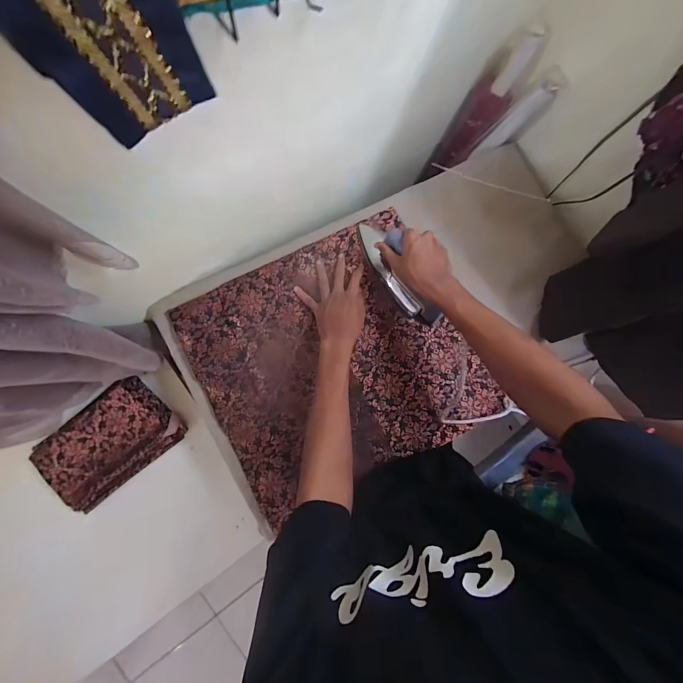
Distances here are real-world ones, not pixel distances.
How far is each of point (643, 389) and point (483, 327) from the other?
43.8cm

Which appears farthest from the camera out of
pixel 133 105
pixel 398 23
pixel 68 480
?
pixel 68 480

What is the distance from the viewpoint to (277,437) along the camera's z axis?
574 millimetres

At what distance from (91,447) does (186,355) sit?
1.084 feet

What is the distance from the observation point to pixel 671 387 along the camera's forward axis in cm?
54.7

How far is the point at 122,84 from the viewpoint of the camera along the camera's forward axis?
0.126 m

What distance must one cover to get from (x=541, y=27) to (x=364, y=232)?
1.367ft

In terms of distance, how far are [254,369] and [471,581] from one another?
44.8 cm

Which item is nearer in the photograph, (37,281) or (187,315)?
(37,281)

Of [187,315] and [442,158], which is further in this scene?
[442,158]

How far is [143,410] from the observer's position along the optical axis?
67.0 centimetres

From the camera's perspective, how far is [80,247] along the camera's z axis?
0.329m

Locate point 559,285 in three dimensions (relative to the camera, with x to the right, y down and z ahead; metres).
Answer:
(0.488, -0.126, 0.713)

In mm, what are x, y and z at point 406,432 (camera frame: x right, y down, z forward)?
(119, 166, 583)

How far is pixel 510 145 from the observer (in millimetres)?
667

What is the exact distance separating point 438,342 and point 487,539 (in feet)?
1.238

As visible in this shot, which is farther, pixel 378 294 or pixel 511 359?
pixel 378 294

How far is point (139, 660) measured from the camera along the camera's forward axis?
1.345m

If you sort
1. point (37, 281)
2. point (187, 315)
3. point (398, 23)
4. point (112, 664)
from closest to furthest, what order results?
1. point (37, 281)
2. point (398, 23)
3. point (187, 315)
4. point (112, 664)

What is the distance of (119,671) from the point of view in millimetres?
1291

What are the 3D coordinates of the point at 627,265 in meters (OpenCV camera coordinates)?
(0.527, -0.140, 0.586)

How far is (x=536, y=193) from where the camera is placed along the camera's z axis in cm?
68.3

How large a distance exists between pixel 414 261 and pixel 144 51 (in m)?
0.424
